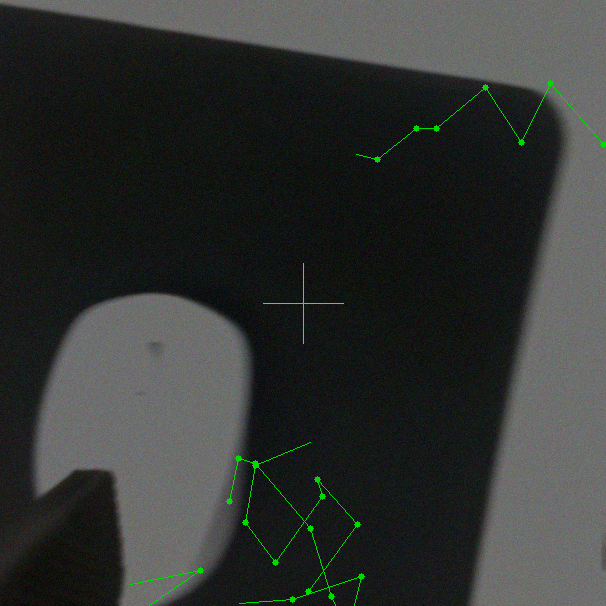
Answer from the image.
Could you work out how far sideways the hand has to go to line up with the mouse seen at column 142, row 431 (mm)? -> 66 mm to the left
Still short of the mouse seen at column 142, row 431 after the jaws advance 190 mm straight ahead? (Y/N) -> N
